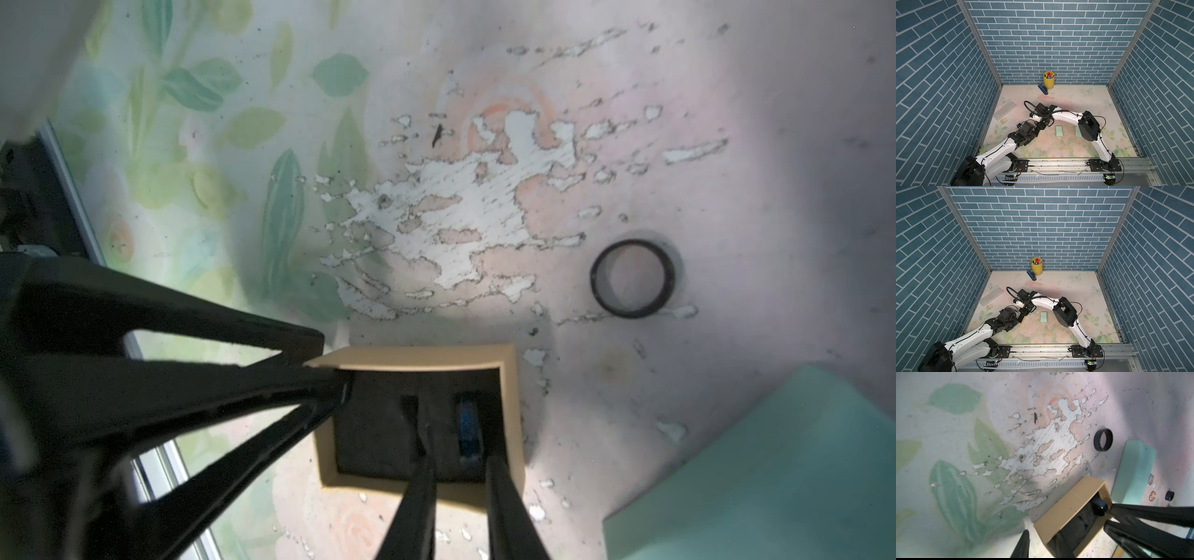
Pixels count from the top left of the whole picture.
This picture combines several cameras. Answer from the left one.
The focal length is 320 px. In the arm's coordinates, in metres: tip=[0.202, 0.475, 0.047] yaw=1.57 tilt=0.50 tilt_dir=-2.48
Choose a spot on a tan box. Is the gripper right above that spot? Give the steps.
Tan box: at (510, 418)
Where the gripper would land: (473, 432)
Error right in the picture ≈ 0.015 m
Error up in the picture ≈ 0.009 m
Picture right, in the arm's axes = (cos(yaw), sin(yaw)) = (cos(1.57), sin(1.57)) = (0.001, 1.000)
Picture up, in the arm's axes = (-sin(yaw), cos(yaw)) = (-1.000, 0.001)
Move = error right × picture right + error up × picture up = 0.015 × (0.001, 1.000) + 0.009 × (-1.000, 0.001) = (-0.009, 0.015) m
Target = tip + move = (0.202, 0.475) + (-0.009, 0.015) = (0.193, 0.490) m
Length of the move = √((-0.009)² + 0.015²) = 0.017 m
Lined up (within 0.02 m)? 0.017 < 0.02, so yes
